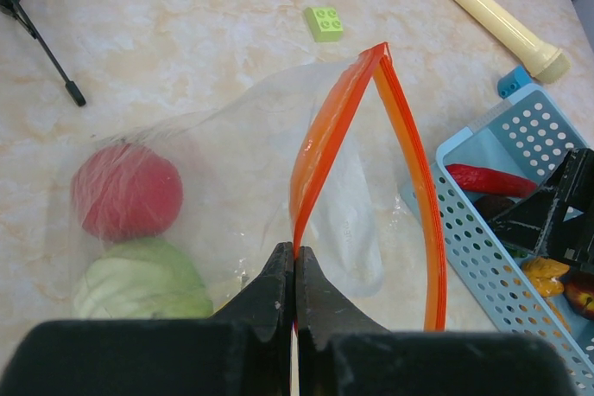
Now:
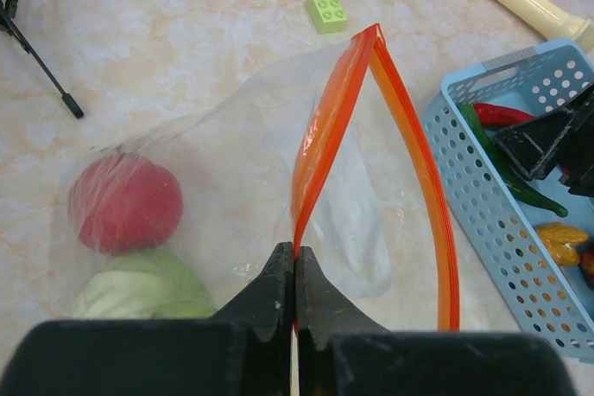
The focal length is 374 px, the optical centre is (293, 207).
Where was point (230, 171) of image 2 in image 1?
[226, 167]
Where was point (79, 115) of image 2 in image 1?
[81, 103]
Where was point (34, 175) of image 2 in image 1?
[33, 159]
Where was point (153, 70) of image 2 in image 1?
[155, 64]
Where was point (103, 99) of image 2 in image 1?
[105, 89]
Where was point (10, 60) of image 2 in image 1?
[13, 44]
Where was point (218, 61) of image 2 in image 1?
[219, 61]
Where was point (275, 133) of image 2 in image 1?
[271, 133]
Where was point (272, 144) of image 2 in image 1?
[267, 144]
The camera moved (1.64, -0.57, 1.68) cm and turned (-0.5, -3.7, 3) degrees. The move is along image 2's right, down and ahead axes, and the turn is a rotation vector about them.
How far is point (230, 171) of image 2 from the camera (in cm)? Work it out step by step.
Match in image 1: (226, 167)
Lens distortion: small
With the camera's turn undone = (226, 167) rotated by (0.5, 3.7, -3) degrees = (249, 167)
Disparity in x = 249 - 230 = 19 px
Pixels from centre = 249 - 293 = -44 px
Depth = (focal length × move right - pixels from centre × move ahead) / disparity = (374 × 1.64 - (-44) × 1.68) / 19 = (613.36 - (-73.92)) / 19 = 687.28 / 19 = 36.2 cm
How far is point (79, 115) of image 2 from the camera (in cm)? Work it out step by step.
Match in image 1: (81, 103)
Lens distortion: small
With the camera's turn undone = (81, 103) rotated by (0.5, 3.7, -3) degrees = (106, 113)
Disparity in x = 106 - 79 = 27 px
Pixels from centre = 106 - 293 = -187 px
Depth = (focal length × move right - pixels from centre × move ahead) / disparity = (374 × 1.64 - (-187) × 1.68) / 27 = (613.36 - (-314.16)) / 27 = 927.52 / 27 = 34.4 cm
